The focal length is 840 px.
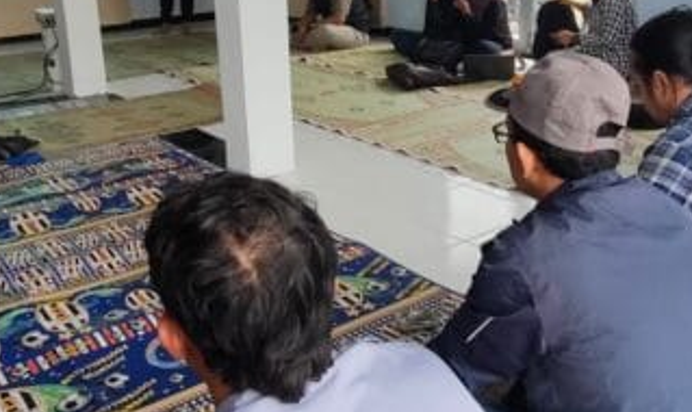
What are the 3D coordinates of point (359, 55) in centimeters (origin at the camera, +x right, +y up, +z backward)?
(11, 119, -675)

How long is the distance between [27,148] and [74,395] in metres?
2.41

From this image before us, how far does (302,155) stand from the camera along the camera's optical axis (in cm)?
412

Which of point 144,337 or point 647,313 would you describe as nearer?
point 647,313

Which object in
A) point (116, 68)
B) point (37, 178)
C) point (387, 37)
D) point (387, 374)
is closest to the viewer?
point (387, 374)

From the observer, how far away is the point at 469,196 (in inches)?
136

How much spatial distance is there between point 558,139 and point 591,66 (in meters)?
0.16

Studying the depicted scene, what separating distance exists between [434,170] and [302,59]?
122 inches

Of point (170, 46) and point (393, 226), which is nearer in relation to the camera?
point (393, 226)

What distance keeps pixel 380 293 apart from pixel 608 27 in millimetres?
2753

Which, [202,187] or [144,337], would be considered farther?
[144,337]

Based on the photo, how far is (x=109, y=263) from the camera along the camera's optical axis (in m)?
2.84

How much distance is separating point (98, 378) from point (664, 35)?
162cm

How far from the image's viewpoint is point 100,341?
232 cm

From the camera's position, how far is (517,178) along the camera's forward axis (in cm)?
156

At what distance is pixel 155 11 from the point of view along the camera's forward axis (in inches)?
347

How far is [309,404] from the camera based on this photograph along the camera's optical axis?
75 centimetres

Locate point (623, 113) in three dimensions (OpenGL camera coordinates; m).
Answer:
(0.47, 0.15, -1.43)

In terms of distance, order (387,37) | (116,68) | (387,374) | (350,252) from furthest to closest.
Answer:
(387,37), (116,68), (350,252), (387,374)

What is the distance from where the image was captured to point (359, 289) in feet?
8.61

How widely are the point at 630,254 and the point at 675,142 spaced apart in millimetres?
641

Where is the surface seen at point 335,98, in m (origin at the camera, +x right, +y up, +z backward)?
(-0.06, 0.66, -5.26)

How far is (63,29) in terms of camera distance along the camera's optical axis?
5314 mm
